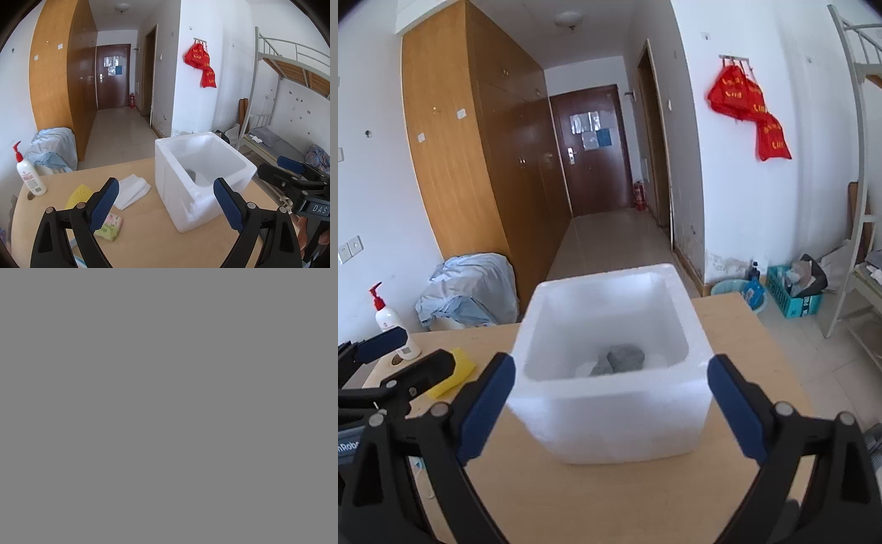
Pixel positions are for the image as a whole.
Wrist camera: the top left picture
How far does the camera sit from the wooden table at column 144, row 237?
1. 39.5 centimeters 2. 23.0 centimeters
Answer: 2.
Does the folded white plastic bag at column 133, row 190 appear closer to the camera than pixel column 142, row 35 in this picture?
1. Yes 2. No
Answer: 1.
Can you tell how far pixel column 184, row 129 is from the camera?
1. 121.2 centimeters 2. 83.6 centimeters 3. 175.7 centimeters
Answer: 3.
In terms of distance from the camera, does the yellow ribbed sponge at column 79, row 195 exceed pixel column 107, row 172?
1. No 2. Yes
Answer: 1.
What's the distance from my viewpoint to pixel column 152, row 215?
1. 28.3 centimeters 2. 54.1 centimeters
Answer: 1.
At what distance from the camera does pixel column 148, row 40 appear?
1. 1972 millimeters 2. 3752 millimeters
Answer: 1.
